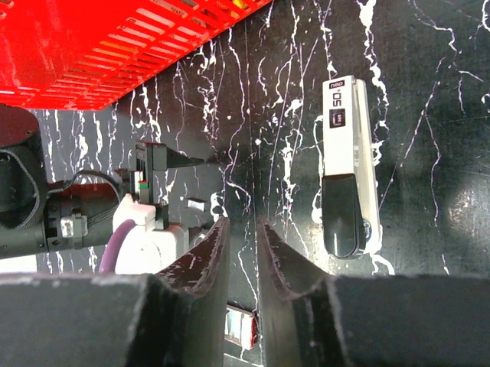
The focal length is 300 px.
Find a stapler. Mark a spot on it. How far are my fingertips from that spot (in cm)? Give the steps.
Where the fingertips would meet: pixel (244, 225), depth ≈ 14.9 cm
Stapler: pixel (349, 195), depth ≈ 22.1 cm
Ahead = object depth - fingertip depth = 22.1 - 14.9 = 7.2 cm
Right of the fingertips ≈ 7.7 cm
Down from the fingertips ≈ -1.3 cm
Total distance = √(ahead² + right² + down²) = √(7.2² + 7.7² + (-1.3)²) = 10.6 cm
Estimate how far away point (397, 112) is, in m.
0.248
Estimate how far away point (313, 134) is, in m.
0.290
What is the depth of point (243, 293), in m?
0.349
